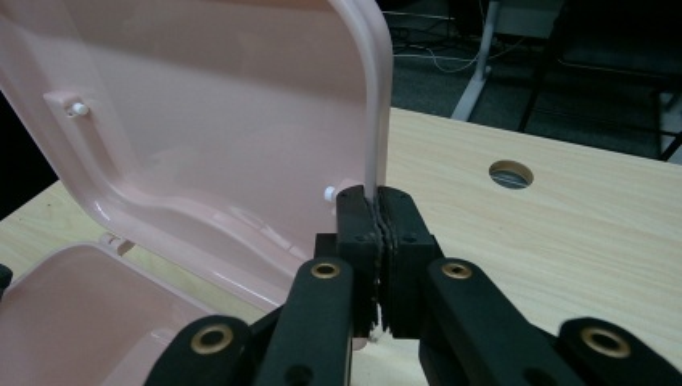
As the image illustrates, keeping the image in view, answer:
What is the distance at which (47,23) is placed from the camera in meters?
0.186

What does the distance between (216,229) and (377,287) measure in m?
0.147

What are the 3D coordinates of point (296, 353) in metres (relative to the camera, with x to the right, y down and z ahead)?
(-0.006, 0.024, 0.051)

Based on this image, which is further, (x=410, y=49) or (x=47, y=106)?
(x=410, y=49)

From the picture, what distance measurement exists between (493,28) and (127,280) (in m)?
1.668

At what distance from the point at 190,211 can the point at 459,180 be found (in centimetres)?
31.2

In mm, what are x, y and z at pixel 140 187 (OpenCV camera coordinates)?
(-131, -3, 228)

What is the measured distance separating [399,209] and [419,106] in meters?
1.645

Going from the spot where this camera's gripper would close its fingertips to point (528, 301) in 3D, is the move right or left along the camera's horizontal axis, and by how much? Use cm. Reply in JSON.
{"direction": "right", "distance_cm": 15.9}

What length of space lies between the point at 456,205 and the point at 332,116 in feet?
0.956

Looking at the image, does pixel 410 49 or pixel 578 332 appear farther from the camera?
pixel 410 49

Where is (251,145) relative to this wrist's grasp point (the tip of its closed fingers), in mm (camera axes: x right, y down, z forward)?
(-53, -30, 61)

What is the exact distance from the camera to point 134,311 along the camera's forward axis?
0.286 metres

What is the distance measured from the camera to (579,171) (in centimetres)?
41.3

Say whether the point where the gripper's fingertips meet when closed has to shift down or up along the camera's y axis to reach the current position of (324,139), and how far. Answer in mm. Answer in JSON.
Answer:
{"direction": "up", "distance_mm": 29}

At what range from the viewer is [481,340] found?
0.174 ft

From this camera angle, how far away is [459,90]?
171.1 centimetres

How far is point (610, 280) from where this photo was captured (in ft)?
1.040

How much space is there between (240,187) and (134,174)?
8.7 centimetres

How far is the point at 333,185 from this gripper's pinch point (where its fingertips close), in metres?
0.050

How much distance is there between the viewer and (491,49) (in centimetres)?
174.4

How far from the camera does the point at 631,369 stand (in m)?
0.049

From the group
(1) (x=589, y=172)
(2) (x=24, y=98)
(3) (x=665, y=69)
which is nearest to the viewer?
(2) (x=24, y=98)

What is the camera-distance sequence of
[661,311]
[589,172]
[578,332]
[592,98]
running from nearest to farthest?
[578,332] → [661,311] → [589,172] → [592,98]

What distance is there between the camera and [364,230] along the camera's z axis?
8.4 centimetres

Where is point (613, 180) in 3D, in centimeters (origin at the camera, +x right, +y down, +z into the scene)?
(31.4, -1.3, 39.8)

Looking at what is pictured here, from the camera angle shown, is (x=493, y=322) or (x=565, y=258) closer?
(x=493, y=322)
